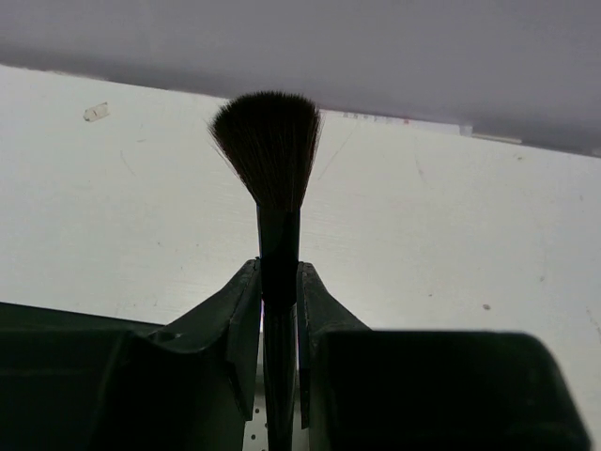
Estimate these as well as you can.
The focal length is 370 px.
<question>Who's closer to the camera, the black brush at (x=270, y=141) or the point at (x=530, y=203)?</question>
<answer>The black brush at (x=270, y=141) is the nearer one.</answer>
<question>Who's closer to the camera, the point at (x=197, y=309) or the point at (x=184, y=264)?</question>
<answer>The point at (x=197, y=309) is the nearer one.</answer>
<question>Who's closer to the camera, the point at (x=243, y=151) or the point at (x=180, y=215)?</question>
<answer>The point at (x=243, y=151) is the nearer one.</answer>
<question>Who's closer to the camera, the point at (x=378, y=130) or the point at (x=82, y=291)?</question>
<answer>The point at (x=82, y=291) is the nearer one.</answer>
